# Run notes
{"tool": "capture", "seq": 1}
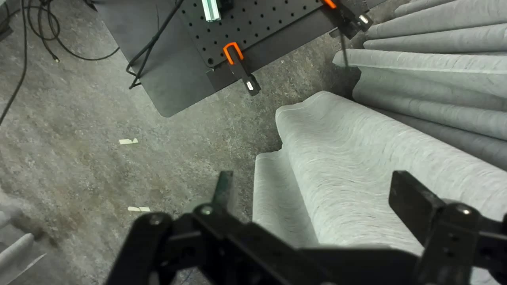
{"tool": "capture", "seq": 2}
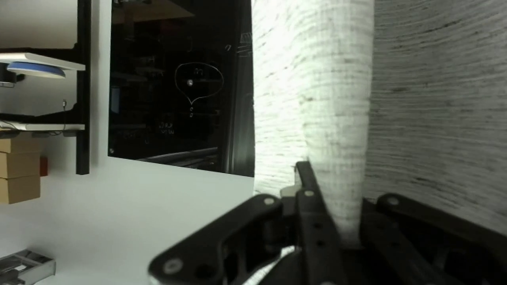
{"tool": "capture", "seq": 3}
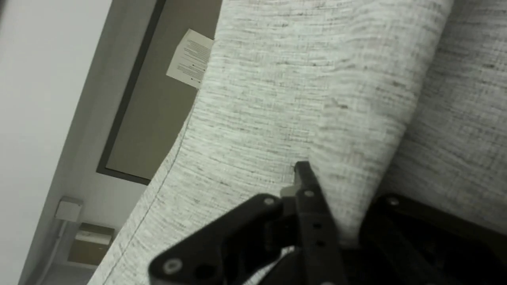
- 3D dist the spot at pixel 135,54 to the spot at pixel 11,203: 0.90 metres.
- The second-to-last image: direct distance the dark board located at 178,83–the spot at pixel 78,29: 0.80 metres.
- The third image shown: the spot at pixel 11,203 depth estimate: 1.26 metres.
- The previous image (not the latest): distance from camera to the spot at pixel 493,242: 0.09 metres.
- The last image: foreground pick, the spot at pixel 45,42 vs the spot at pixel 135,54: The spot at pixel 45,42.
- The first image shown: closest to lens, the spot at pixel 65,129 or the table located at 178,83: The table located at 178,83.
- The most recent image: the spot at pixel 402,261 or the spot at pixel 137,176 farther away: The spot at pixel 137,176.
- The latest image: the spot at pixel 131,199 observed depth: 1.76 metres.
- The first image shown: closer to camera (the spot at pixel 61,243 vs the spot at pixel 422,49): The spot at pixel 422,49.
